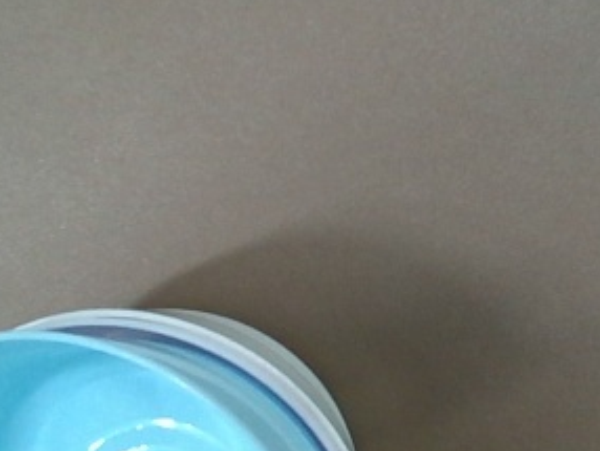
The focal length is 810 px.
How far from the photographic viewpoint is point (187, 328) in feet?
0.593

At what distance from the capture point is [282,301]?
21.2 centimetres

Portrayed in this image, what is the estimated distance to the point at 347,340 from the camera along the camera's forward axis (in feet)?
0.687

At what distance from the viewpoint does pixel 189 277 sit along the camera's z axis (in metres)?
0.216

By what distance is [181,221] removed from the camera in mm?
216

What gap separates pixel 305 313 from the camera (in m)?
0.211

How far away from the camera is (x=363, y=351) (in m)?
0.209

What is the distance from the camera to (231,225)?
0.214 m

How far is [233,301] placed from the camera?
21.4cm
